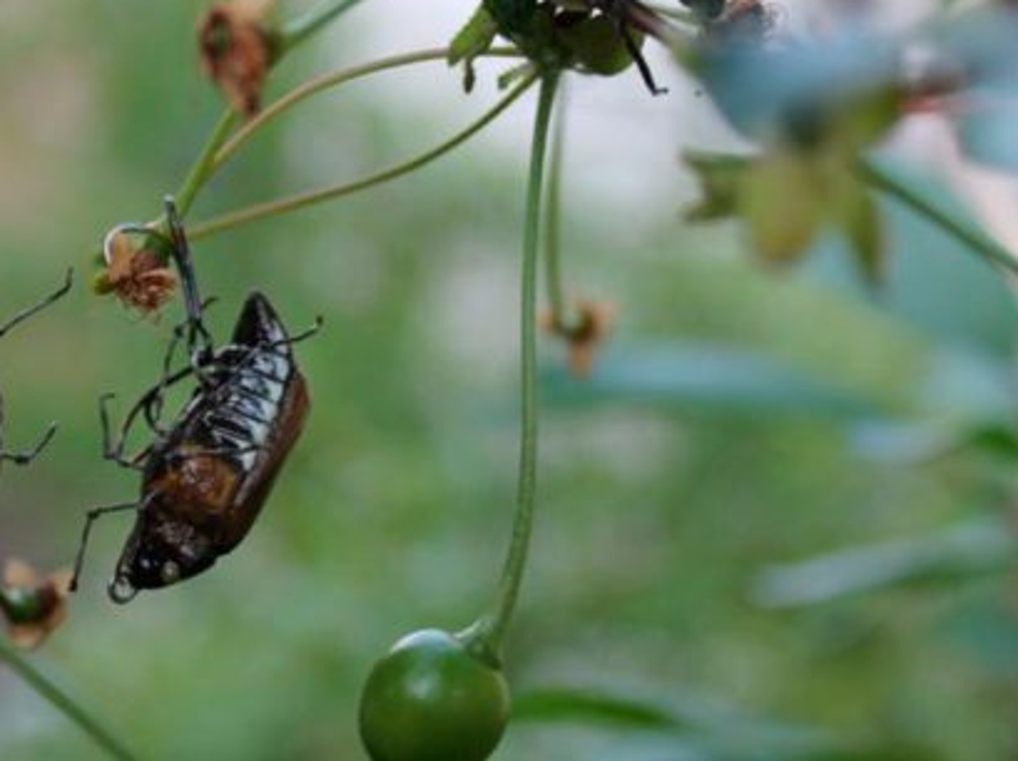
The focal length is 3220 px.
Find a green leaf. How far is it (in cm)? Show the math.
Pixel: (705, 384)
Edge pixels: (543, 371), (874, 406)
Apparent size = sqrt((874 - 543)**2 + (406 - 371)**2) = 333 px
Actual size ~ 3.5 cm
Depth = focal length * actual size / apparent size = 3220 * 3.5 / 333 = 33.8 cm
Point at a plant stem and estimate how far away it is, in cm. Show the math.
Pixel: (526, 493)
Edge pixels: (496, 662), (551, 75)
Apparent size = sqrt((551 - 496)**2 + (662 - 75)**2) = 590 px
Actual size ~ 3.3 cm
Depth = focal length * actual size / apparent size = 3220 * 3.3 / 590 = 18.0 cm
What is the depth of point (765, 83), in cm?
14.8
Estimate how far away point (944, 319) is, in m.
0.329
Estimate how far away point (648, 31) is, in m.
0.180
